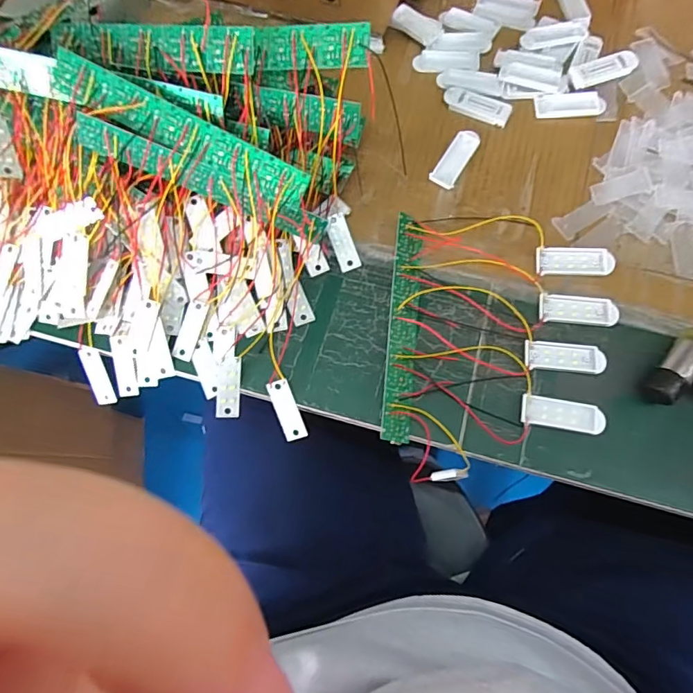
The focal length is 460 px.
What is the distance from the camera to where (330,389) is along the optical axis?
0.341 m

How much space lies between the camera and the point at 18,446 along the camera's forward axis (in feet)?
2.210

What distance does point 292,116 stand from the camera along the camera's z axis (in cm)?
32.4

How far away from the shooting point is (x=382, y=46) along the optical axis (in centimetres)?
42.1

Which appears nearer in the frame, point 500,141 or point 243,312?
point 243,312

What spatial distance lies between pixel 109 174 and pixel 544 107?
0.351m

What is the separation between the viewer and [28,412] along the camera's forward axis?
2.199ft

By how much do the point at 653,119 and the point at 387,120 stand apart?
0.214 m

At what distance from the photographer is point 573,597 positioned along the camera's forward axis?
0.437 meters

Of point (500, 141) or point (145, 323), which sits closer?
point (145, 323)

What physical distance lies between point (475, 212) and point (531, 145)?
78 millimetres

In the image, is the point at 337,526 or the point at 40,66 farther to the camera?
the point at 337,526

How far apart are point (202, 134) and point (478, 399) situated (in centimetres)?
26.5

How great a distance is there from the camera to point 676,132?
36.9 cm

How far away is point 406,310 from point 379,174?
125 millimetres

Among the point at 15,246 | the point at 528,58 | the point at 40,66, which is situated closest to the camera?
the point at 40,66

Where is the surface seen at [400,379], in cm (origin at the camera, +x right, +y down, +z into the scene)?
(3.9, 2.4, 32.9)

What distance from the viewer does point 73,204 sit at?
33.5 centimetres

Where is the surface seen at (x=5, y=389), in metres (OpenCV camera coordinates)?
(-0.460, 0.058, 0.620)

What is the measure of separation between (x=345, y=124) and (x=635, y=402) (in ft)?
0.943

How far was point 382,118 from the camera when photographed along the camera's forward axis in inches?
15.72

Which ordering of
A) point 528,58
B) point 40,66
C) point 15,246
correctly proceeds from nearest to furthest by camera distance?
point 40,66 → point 15,246 → point 528,58

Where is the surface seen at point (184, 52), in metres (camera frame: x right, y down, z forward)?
(-0.107, -0.194, 0.304)
